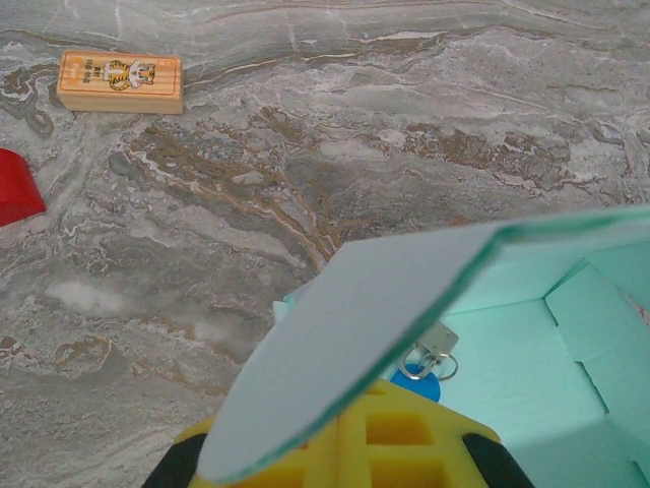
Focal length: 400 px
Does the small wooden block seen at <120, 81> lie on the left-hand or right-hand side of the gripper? left
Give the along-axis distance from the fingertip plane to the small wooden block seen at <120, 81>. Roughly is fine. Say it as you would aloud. sixteen centimetres
